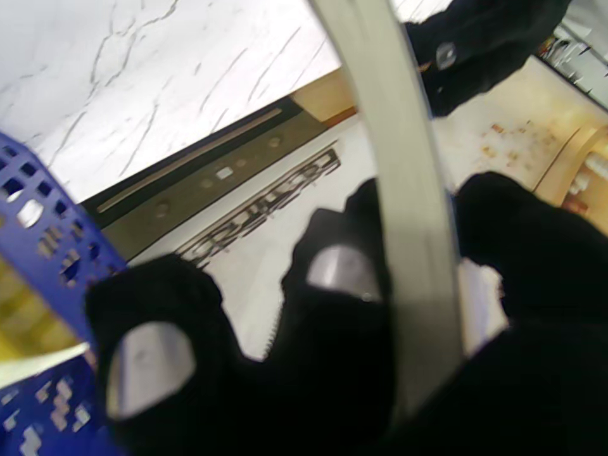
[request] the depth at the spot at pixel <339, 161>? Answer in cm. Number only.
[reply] 57
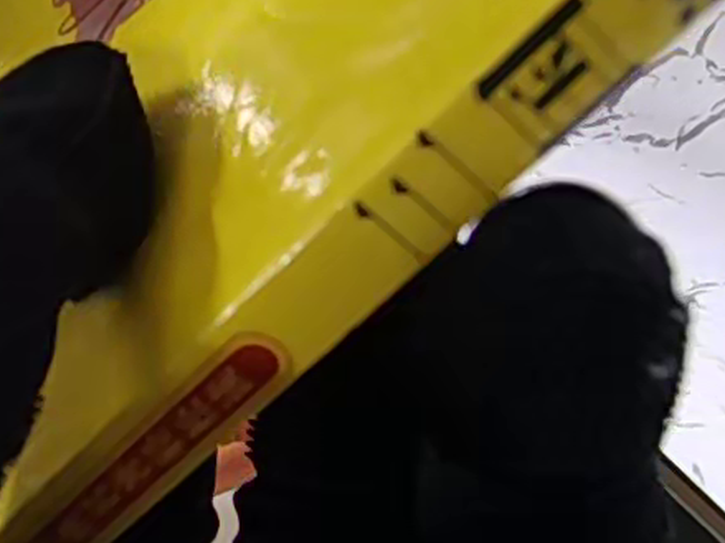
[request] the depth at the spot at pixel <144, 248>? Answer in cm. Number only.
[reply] 10
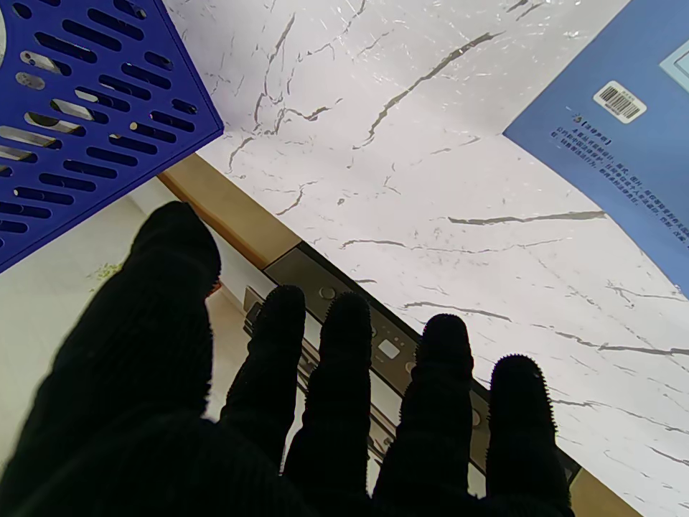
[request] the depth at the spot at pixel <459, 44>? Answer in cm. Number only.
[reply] 18
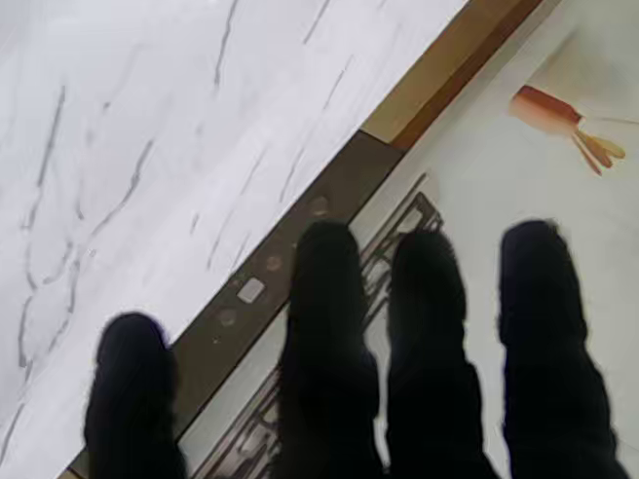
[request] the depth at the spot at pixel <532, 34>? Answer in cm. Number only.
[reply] 52
